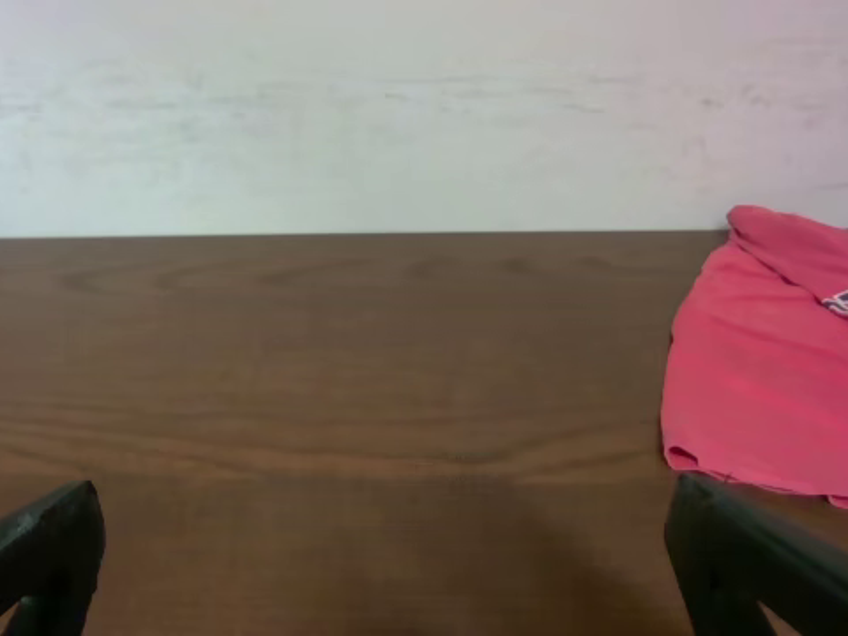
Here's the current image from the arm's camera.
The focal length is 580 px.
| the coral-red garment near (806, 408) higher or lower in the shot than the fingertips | higher |
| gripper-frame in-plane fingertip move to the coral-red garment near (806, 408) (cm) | right by 25, down by 12 |
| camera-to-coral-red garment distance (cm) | 34 |
